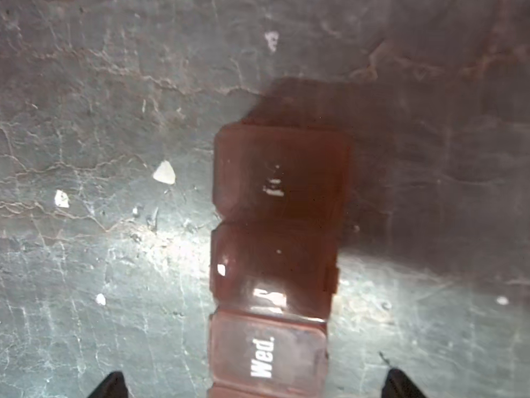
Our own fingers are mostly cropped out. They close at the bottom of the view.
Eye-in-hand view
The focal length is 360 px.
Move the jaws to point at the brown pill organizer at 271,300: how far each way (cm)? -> right by 0.8 and up by 0.6
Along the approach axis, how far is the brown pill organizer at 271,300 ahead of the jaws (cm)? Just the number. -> 2.7
